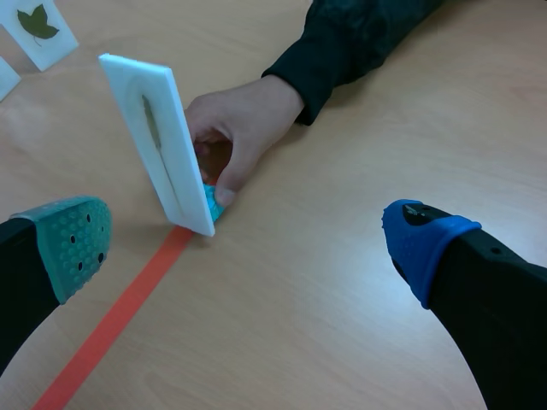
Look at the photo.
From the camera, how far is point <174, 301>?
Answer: 0.280 m
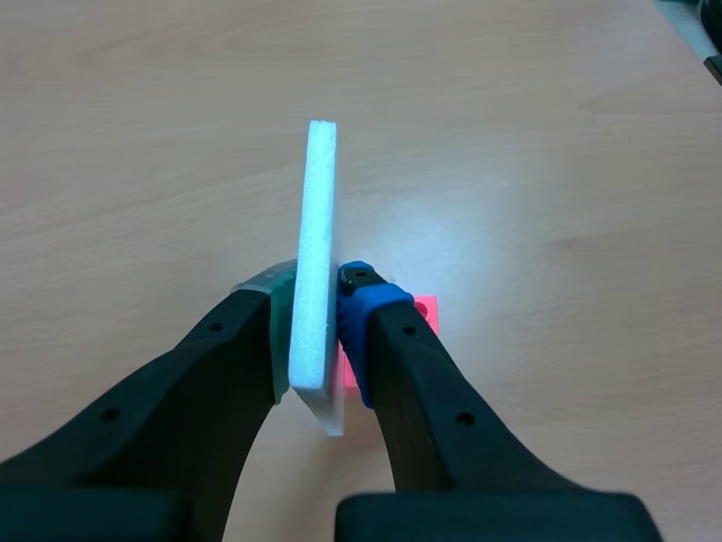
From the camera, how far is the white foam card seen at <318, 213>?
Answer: 0.102 m
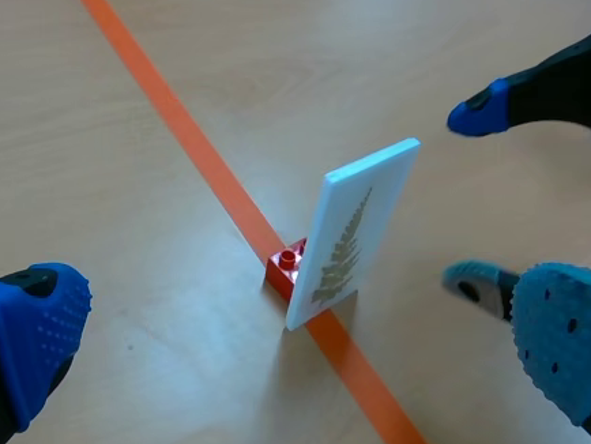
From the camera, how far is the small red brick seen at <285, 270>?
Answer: 0.295 m
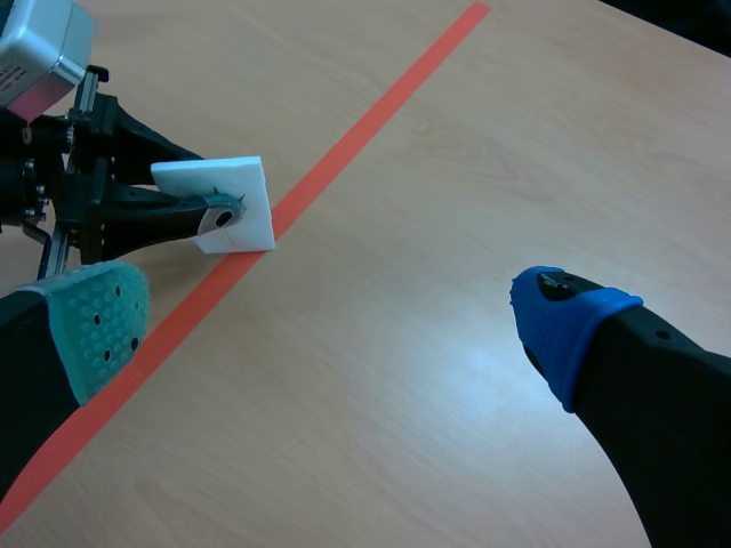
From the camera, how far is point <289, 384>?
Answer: 0.284 m
